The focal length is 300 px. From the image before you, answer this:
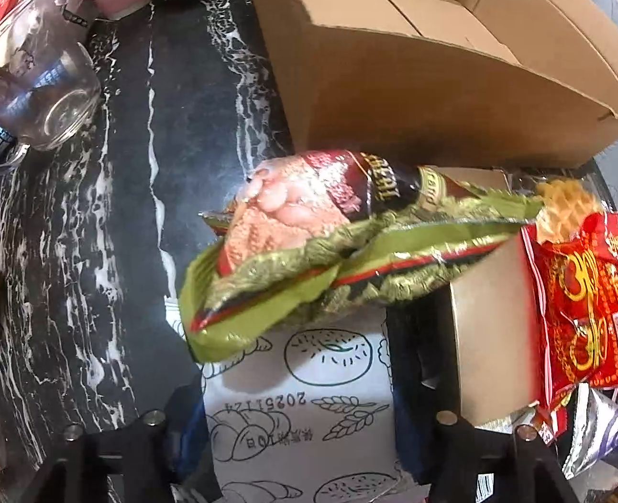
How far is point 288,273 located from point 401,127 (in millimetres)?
74

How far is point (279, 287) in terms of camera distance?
0.064 meters

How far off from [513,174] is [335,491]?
0.171m

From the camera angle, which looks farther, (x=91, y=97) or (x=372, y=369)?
(x=91, y=97)

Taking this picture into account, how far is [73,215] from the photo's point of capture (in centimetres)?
13.2

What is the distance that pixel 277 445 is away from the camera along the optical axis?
76 millimetres

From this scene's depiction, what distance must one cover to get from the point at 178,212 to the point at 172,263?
2.5 centimetres

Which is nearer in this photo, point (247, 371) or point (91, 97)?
point (247, 371)

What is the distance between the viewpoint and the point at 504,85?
71mm

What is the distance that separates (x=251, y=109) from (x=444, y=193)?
0.121 meters

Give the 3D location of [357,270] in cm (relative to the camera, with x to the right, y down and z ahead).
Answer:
(1.2, 0.4, 7.0)

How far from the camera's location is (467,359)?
0.084 metres

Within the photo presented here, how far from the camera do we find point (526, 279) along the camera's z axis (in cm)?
9.2

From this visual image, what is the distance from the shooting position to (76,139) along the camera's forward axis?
14.6 cm

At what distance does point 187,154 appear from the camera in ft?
0.467

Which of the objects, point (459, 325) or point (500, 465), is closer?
point (500, 465)

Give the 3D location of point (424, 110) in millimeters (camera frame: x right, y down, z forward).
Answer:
(41, -50, 89)
